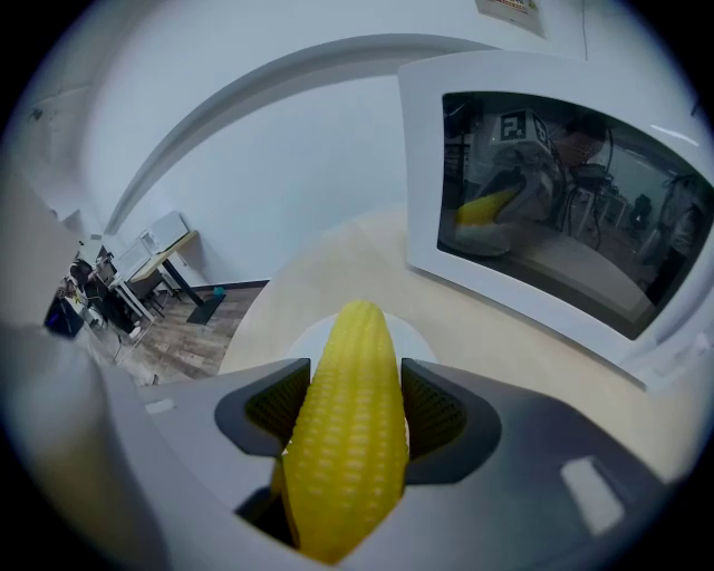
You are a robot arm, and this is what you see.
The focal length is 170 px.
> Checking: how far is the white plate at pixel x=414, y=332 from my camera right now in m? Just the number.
0.174
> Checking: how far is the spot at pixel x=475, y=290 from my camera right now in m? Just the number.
0.184
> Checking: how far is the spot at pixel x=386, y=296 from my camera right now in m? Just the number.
0.231
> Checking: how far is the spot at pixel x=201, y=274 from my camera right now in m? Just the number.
1.506
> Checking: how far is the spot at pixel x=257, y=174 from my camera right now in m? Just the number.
0.883
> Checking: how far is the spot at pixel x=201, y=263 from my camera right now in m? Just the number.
1.403
